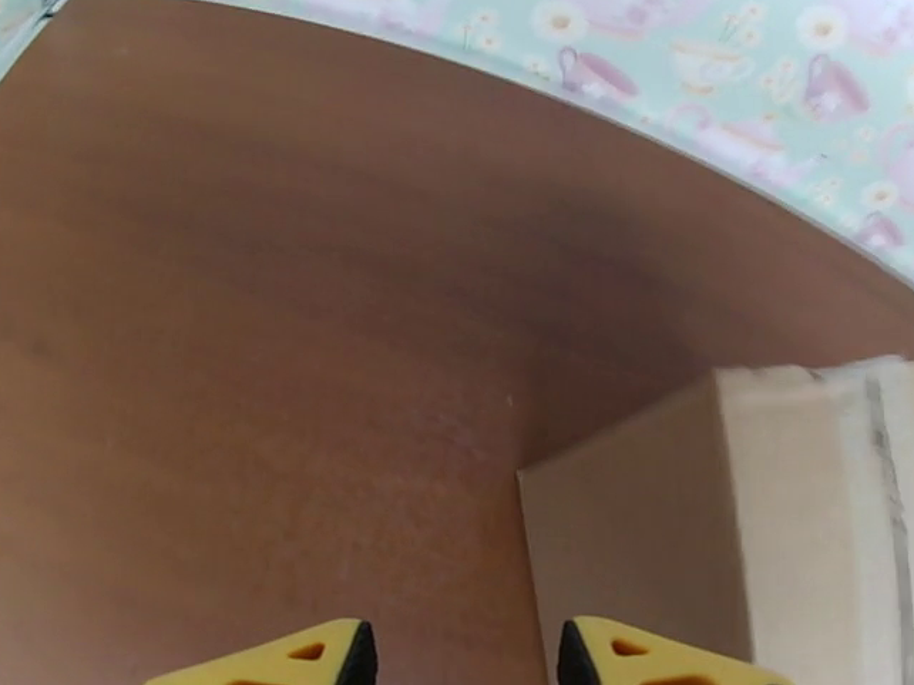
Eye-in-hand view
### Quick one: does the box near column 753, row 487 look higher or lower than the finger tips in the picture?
Higher

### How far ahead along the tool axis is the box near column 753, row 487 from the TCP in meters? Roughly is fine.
0.05 m

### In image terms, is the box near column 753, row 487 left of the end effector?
No

